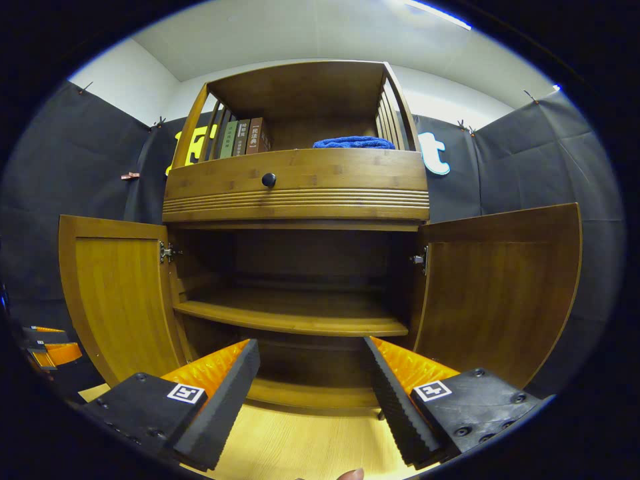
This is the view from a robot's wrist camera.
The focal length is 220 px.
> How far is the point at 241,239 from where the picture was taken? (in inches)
31.6in
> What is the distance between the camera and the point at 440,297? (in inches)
11.1in
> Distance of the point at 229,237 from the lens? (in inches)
29.8in
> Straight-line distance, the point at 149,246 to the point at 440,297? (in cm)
55.2cm
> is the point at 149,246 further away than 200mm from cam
Yes
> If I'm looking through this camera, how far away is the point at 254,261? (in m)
0.800m
